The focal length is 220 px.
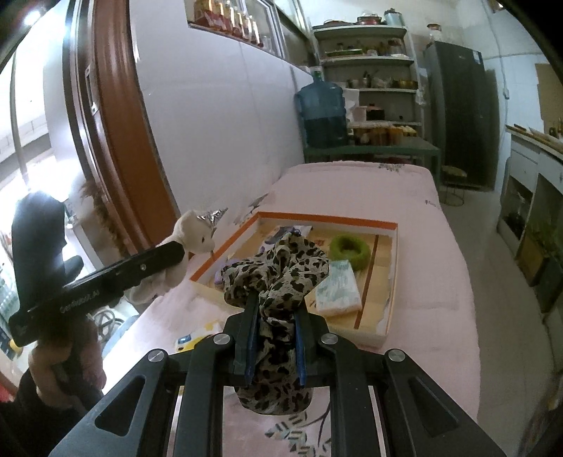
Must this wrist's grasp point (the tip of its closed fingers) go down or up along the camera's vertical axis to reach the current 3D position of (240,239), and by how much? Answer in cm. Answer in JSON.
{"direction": "up", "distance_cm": 3.9}

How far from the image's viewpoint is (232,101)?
54.3 cm

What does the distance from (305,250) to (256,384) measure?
0.08 m

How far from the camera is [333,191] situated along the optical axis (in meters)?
0.59

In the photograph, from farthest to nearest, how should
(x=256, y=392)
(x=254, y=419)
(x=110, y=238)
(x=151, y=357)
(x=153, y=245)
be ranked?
(x=110, y=238)
(x=153, y=245)
(x=254, y=419)
(x=256, y=392)
(x=151, y=357)

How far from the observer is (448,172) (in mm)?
1351

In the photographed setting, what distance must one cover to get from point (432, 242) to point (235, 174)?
526 mm

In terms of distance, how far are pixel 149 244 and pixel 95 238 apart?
1.202ft

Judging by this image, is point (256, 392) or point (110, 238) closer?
point (256, 392)

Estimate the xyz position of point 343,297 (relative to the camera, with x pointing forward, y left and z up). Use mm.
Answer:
(257, -82, -71)

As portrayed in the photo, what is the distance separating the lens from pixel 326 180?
0.66 m

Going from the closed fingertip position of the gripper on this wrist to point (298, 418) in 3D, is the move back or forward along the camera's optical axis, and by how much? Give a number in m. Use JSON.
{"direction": "forward", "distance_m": 0.035}

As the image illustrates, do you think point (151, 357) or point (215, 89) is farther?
point (215, 89)

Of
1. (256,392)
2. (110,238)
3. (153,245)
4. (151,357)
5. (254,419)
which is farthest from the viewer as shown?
(110,238)

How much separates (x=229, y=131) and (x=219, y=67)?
0.689 ft

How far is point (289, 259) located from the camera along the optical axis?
0.13m

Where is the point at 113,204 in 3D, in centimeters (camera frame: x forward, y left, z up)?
(32.5, 31.5, 6.8)

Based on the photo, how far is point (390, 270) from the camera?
11.81 inches

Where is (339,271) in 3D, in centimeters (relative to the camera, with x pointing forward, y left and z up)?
(28.6, -8.3, -4.3)

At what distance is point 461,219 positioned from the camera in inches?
47.61

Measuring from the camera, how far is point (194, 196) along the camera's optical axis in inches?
17.79

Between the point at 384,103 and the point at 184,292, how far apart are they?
2475mm

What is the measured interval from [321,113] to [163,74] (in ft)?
3.27

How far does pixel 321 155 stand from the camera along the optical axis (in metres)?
1.18

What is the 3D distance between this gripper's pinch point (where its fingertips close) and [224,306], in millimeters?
212

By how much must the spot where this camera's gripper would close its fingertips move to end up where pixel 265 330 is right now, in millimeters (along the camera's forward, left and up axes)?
(-35, 7, -5)

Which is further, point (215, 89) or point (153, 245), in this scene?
point (215, 89)
